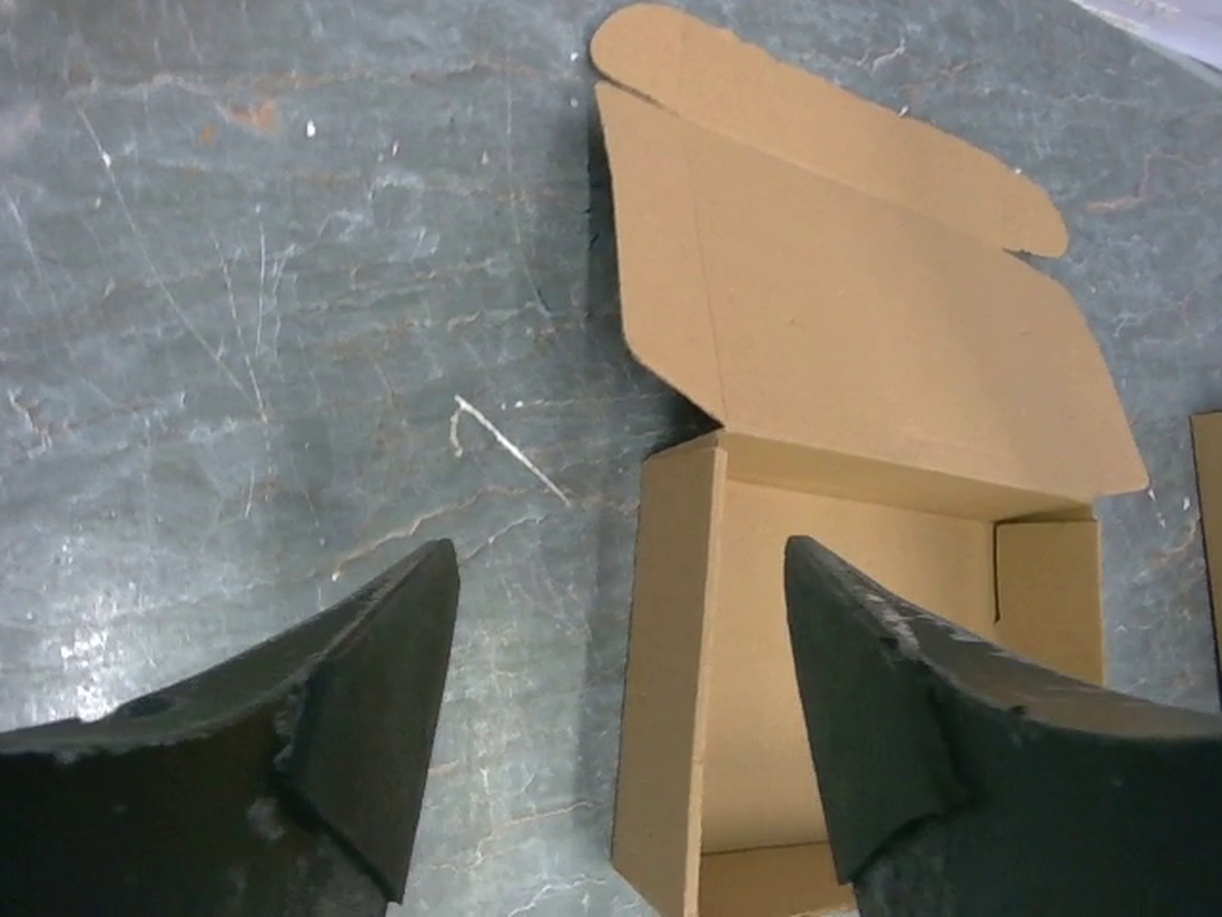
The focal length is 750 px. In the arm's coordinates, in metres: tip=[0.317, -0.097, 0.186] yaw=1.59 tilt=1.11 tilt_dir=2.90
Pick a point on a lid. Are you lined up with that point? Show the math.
Lid: at (825, 287)
Going straight down, the gripper lands at: (421, 569)
Error right in the image ≈ 0.192 m
Error up in the image ≈ 0.140 m
Image right, in the arm's axes = (cos(yaw), sin(yaw)) = (cos(1.59), sin(1.59)) = (-0.019, 1.000)
Image up, in the arm's axes = (-sin(yaw), cos(yaw)) = (-1.000, -0.019)
Move = error right × image right + error up × image up = 0.192 × (-0.019, 1.000) + 0.140 × (-1.000, -0.019) = (-0.144, 0.189) m
New position = tip + move = (0.317, -0.097) + (-0.144, 0.189) = (0.173, 0.092) m
Distance to move = √((-0.144)² + 0.189²) = 0.238 m
Lined up (within 0.02 m)? 0.238 ≥ 0.02, so no
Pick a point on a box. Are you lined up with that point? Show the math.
Box: at (909, 392)
Going straight down, the gripper lands at: (421, 569)
Error right in the image ≈ 0.229 m
Error up in the image ≈ 0.086 m
Image right, in the arm's axes = (cos(yaw), sin(yaw)) = (cos(1.59), sin(1.59)) = (-0.019, 1.000)
Image up, in the arm's axes = (-sin(yaw), cos(yaw)) = (-1.000, -0.019)
Move = error right × image right + error up × image up = 0.229 × (-0.019, 1.000) + 0.086 × (-1.000, -0.019) = (-0.090, 0.227) m
New position = tip + move = (0.317, -0.097) + (-0.090, 0.227) = (0.227, 0.130) m
Distance to move = √((-0.090)² + 0.227²) = 0.244 m
Lined up (within 0.02 m)? 0.244 ≥ 0.02, so no
